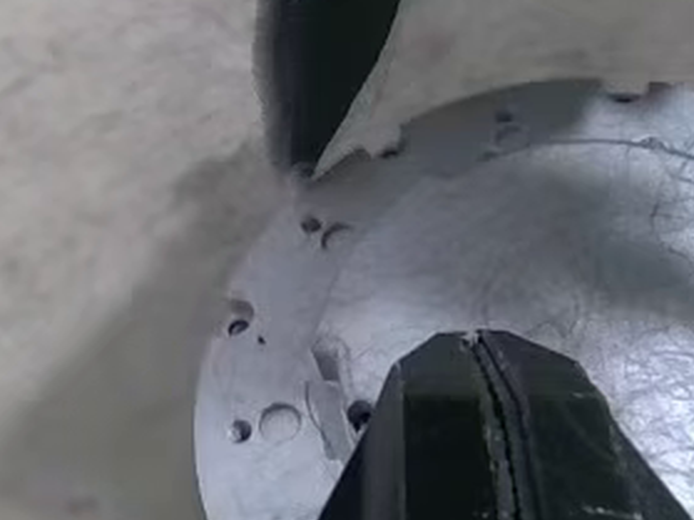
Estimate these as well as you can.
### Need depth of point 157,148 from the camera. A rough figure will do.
20cm.

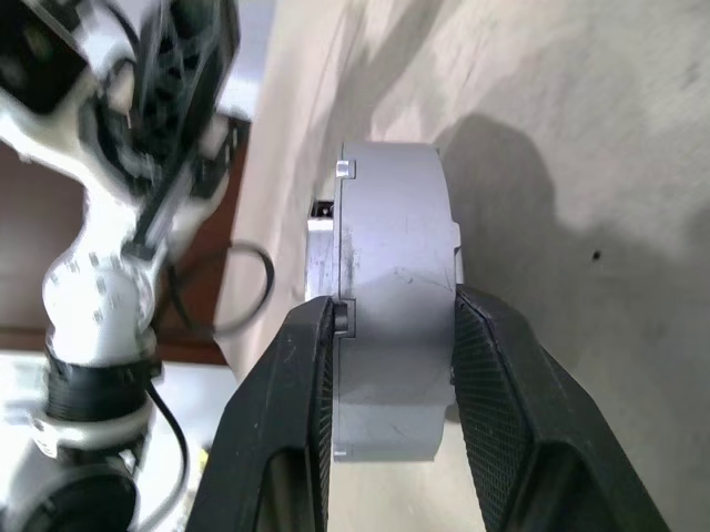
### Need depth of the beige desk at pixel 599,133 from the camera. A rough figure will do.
10cm.

